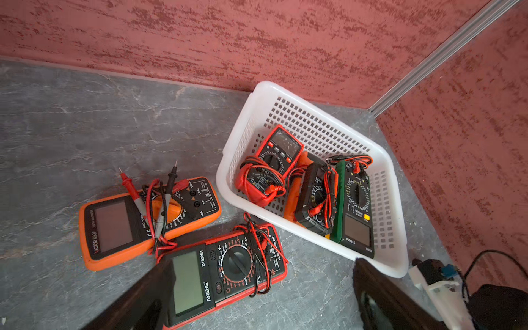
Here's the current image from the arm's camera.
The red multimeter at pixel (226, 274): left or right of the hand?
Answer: left
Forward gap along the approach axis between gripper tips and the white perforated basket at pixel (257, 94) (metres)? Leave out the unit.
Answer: 0.310
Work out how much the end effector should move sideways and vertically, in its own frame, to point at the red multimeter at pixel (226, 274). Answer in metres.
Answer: left: 0.052; down: 0.166
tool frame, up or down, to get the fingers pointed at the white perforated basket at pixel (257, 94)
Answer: up
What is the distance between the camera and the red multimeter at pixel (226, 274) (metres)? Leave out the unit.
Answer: 0.268
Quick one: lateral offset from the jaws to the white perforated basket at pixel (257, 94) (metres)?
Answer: left: 0.009
